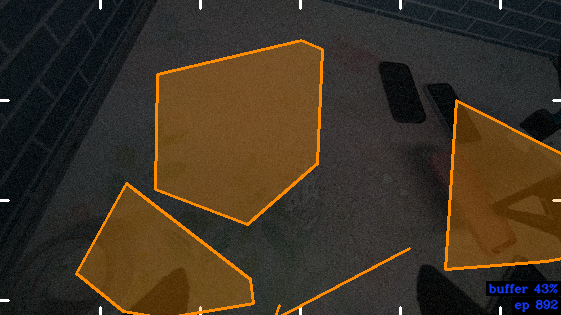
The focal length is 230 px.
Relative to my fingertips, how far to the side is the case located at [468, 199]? right by 9.8 inches
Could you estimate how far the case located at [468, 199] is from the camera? 13.5 inches
